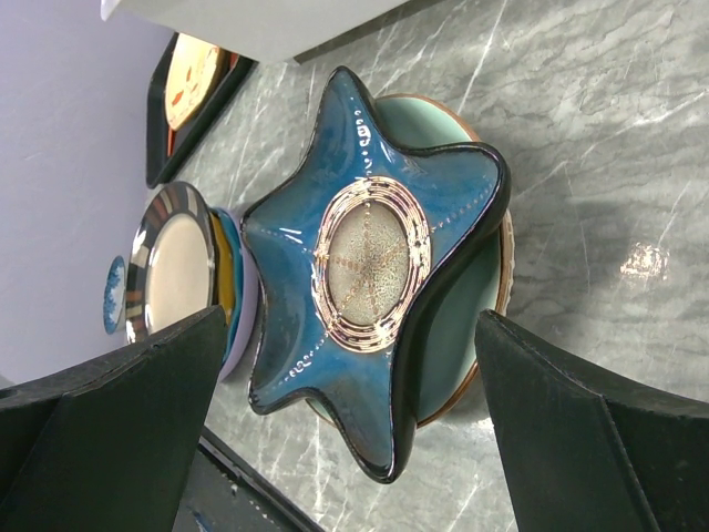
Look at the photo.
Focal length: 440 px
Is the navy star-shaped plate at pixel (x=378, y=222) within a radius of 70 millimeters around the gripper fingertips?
no

